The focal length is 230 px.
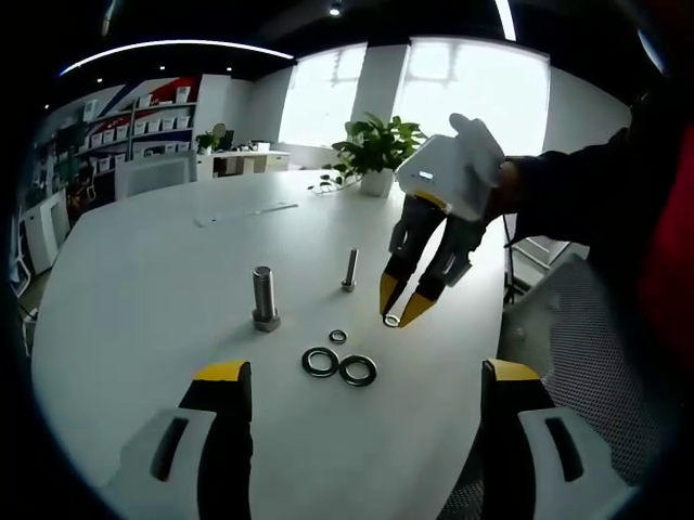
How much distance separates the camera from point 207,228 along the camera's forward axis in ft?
1.367

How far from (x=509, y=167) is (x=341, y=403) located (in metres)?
0.288

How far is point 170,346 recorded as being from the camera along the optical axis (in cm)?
16.6

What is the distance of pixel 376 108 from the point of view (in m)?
2.439

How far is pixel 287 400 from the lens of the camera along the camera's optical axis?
0.162m

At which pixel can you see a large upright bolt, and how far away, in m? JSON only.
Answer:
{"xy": [265, 298], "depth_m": 0.211}

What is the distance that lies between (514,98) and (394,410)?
114.75 inches

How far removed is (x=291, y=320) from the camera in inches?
9.81

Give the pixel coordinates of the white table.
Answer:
(141,281)

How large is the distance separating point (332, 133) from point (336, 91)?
733 millimetres

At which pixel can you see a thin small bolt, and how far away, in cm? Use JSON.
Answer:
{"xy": [349, 269], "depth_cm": 30.6}

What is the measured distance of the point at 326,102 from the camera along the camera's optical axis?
2.907 metres

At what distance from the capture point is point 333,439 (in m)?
0.140

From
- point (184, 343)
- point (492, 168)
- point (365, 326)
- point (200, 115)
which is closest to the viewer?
point (492, 168)

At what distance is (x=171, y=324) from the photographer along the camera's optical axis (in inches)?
7.44

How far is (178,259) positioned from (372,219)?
0.511 meters

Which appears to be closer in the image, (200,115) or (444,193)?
(444,193)

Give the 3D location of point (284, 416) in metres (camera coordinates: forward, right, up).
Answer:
(0.148, -0.060, -0.121)

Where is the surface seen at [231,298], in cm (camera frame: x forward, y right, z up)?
(25.6, -16.1, -4.1)

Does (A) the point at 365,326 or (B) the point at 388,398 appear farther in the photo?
(A) the point at 365,326
